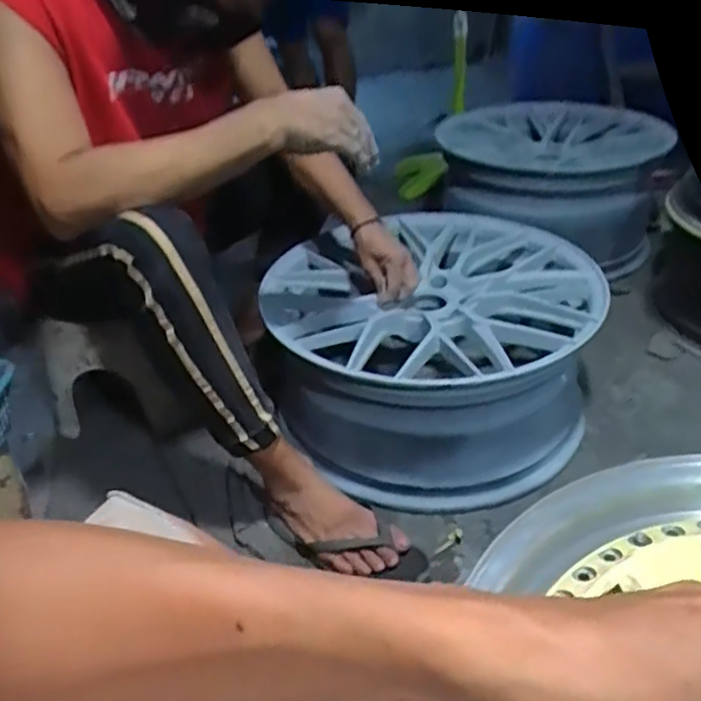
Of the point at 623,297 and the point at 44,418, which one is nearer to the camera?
the point at 44,418

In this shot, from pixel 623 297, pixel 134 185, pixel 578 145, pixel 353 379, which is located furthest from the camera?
pixel 578 145

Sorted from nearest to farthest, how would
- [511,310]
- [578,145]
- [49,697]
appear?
[49,697] → [511,310] → [578,145]

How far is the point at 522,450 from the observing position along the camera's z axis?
94.7 centimetres

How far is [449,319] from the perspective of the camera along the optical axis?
99.6 cm

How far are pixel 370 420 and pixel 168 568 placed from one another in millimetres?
715

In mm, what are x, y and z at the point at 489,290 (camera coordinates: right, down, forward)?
(223, -96, 1021)

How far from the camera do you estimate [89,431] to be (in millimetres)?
1182

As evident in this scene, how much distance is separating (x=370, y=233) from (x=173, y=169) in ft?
1.104

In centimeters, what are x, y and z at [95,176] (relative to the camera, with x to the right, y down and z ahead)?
(-25.6, -17.5, 64.1)

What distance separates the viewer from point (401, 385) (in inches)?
33.38

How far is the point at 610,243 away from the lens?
4.714ft

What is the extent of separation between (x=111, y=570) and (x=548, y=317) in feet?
2.883

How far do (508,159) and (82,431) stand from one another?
3.533ft

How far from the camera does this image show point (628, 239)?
4.914 ft

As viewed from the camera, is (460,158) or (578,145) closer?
(460,158)

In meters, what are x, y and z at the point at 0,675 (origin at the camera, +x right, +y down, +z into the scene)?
(-0.120, 0.111, 0.218)

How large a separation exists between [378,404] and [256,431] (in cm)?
18.1

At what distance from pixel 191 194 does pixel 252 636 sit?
593 mm

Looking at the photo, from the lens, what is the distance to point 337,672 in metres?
0.212

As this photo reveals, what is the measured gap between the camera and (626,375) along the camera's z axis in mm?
1195

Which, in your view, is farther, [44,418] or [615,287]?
[615,287]

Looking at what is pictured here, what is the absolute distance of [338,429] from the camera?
1002mm
